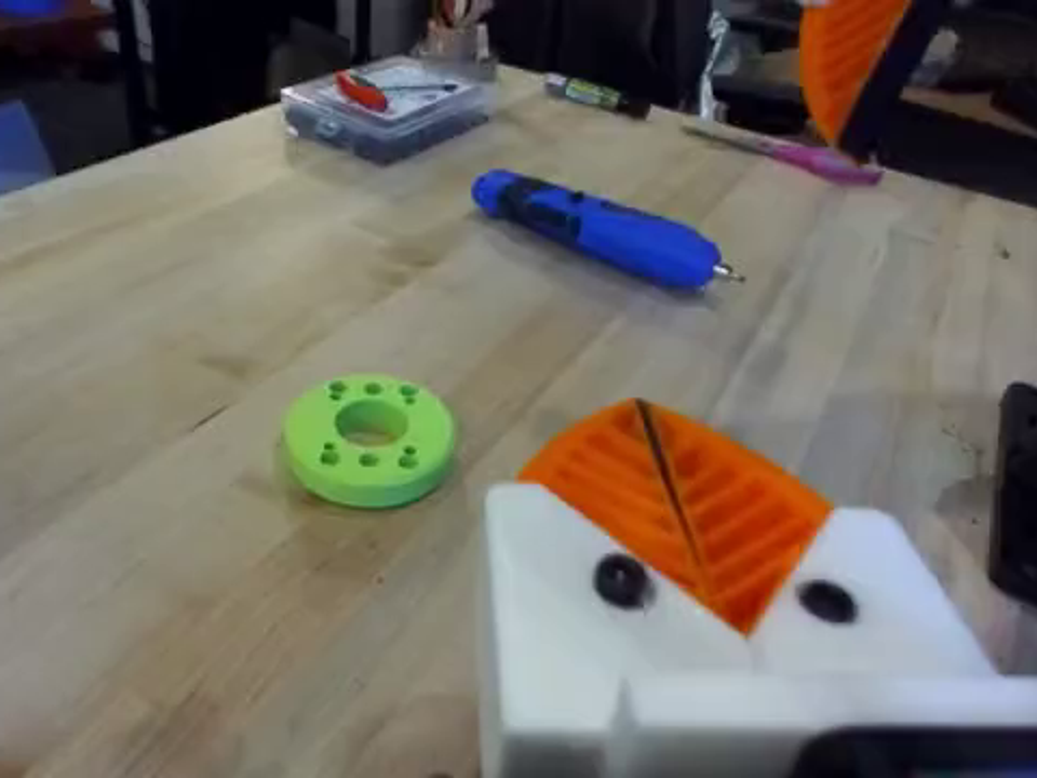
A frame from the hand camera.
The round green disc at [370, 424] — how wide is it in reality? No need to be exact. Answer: The physical width of the round green disc at [370, 424] comes out to 9 centimeters.
